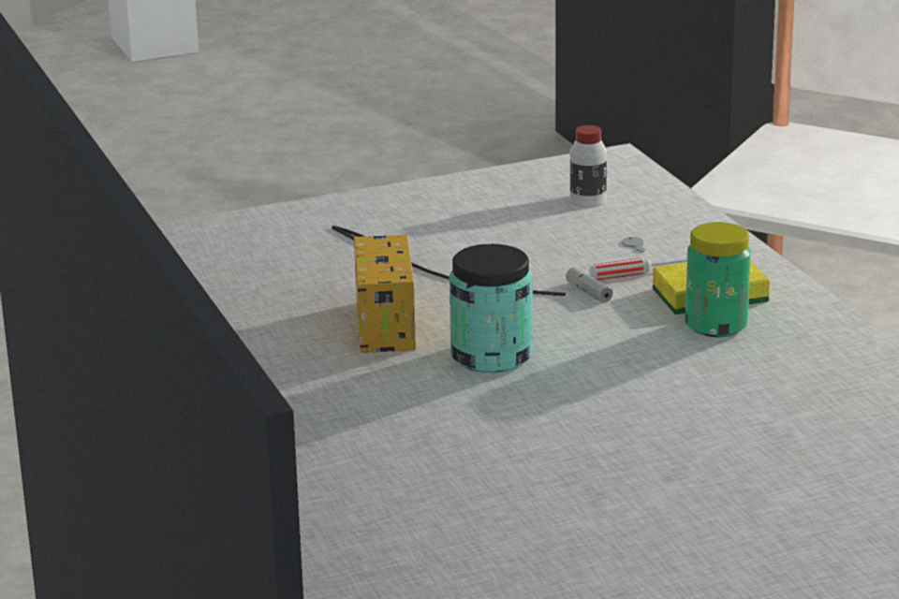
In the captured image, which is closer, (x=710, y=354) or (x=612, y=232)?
(x=710, y=354)

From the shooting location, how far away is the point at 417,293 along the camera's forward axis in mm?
2443

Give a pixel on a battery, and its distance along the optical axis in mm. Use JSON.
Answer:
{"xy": [589, 284], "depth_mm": 2419}

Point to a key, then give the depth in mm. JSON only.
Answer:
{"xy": [634, 243], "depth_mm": 2547}

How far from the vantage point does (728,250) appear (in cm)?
228.4

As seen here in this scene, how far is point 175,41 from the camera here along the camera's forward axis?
5664 mm

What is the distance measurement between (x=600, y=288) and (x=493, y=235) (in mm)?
221

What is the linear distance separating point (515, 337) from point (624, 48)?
2.547 meters

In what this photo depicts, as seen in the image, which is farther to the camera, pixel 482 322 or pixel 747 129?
pixel 747 129

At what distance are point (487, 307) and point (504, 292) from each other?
23mm

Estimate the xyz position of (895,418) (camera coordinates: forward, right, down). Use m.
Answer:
(2.161, 0.435, 0.116)

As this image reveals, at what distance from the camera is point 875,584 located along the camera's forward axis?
1893mm

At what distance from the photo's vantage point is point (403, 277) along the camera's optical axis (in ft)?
7.518

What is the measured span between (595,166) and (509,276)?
0.447 m

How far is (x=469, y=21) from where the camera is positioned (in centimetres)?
589.6

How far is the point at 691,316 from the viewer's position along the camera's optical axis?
7.649 feet

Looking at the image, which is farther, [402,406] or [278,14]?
[278,14]

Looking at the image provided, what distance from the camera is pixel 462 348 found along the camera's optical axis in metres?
2.260

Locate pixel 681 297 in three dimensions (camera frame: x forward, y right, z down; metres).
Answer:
(2.373, 0.248, -0.003)
